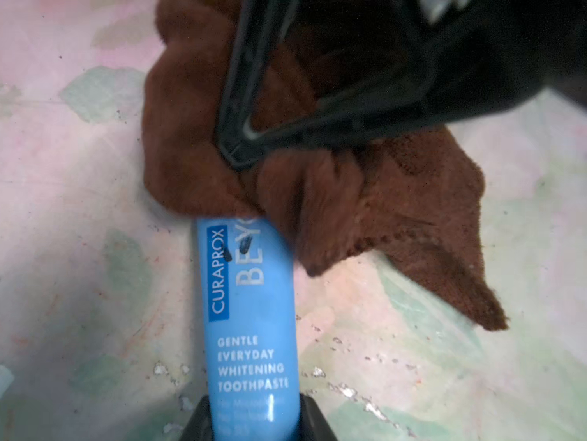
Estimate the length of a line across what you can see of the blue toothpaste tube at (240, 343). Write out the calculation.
Actual size ≈ 2.9 cm
Endpoints: (205, 346), (296, 340)
Size in the image = √((296 - 205)² + (346 - 340)²) = 91 px
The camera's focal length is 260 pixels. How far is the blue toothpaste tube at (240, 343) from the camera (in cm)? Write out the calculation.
Distance from the camera = focal length · actual size / size in the image = 260 · 2.9 / 91 = 8.3 cm
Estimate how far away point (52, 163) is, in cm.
11.7
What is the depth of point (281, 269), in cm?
8.6
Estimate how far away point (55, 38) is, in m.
0.131
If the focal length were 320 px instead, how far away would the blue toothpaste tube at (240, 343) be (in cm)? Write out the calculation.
Distance from the camera = focal length · actual size / size in the image = 320 · 2.9 / 91 = 10.2 cm
